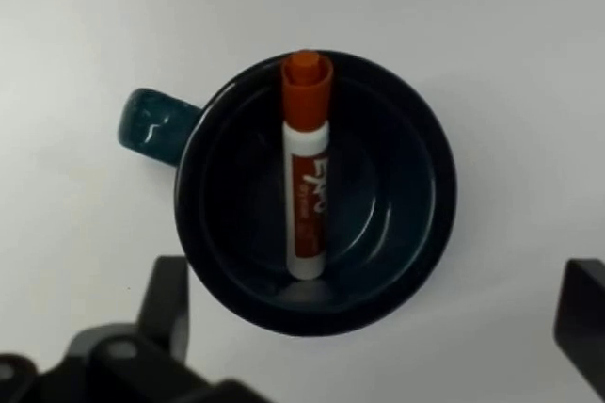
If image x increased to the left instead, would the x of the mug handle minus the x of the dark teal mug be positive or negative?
positive
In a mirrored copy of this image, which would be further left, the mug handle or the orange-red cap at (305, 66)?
the orange-red cap
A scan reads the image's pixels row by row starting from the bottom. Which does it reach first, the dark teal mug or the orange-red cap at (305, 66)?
the dark teal mug
